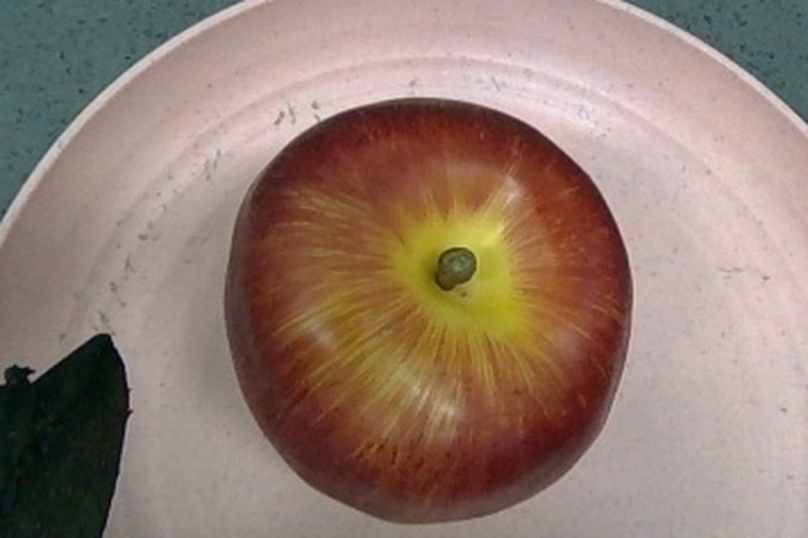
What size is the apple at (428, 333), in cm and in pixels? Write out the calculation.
Physical span: about 7.4 cm
Endpoints: (428, 101), (428, 520)
Span in pixels = 520 - 101 = 419 px
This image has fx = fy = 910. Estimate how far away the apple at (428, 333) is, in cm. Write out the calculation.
Distance = focal length * physical span / span in pixels = 910 * 7.4 / 419 = 16.1 cm
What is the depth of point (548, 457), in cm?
15.2
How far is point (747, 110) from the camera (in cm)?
23.8
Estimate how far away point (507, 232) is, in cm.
15.5
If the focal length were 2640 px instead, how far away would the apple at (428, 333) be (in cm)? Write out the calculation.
Distance = focal length * physical span / span in pixels = 2640 * 7.4 / 419 = 46.6 cm
